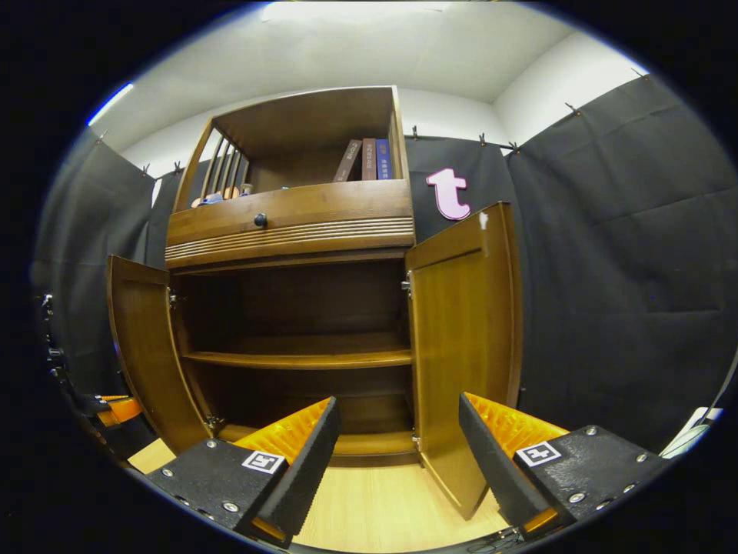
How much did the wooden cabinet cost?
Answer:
I can't tell from the photo.
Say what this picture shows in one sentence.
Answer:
A gripper's two jaws point toward a wooden cabinet with its lower doors standing open, in a space hung with black cloth.
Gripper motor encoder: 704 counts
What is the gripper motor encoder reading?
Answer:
704 counts
Give the depth of the surface at column 528, row 189 relative to the camera. A rough figure will do.
Answer:
Approximately 100 cm
Nearer to camera: the shelf located at column 299, row 357, or the round dark knob located at column 260, row 220?
Answer:
The round dark knob
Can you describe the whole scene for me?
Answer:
A brown wooden cabinet stands with both lower doors open, showing empty-looking shelves inside. Above them are a drawer with a dark knob and an open compartment holding a few books. Black cloth hangs around the walls, a pink and white letter t is on the cloth, and two gripper jaws with orange parts reach in from the bottom.
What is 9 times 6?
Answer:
54
Along the viewing direction, how far away is the surface at column 204, row 252? A rough figure will do.
Answer:
Approximately 43 cm
